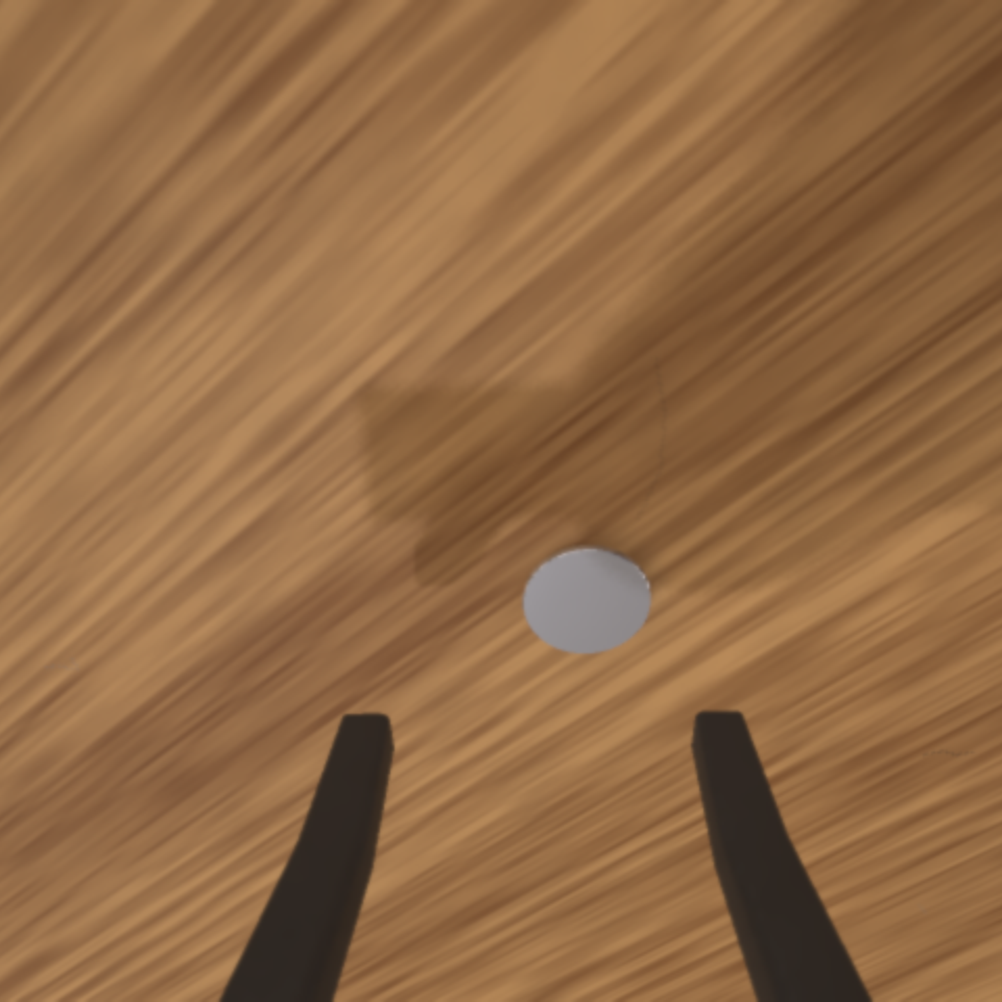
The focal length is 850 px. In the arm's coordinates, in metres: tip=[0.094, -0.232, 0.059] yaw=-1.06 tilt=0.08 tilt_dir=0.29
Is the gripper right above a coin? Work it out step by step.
Coin: at (587, 600)
Where the gripper would land: (539, 612)
Error right in the image ≈ 0.010 m
Error up in the image ≈ 0.003 m
Image right, in the arm's axes = (cos(yaw), sin(yaw)) = (cos(-1.06), sin(-1.06)) = (0.489, -0.872)
Image up, in the arm's axes = (-sin(yaw), cos(yaw)) = (0.872, 0.489)
Move = error right × image right + error up × image up = 0.010 × (0.489, -0.872) + 0.003 × (0.872, 0.489) = (0.008, -0.007) m
Target = tip + move = (0.094, -0.232) + (0.008, -0.007) = (0.102, -0.239) m
Distance to move = √(0.008² + (-0.007)²) = 0.011 m
Lined up (within 0.02 m)? 0.011 < 0.02, so yes
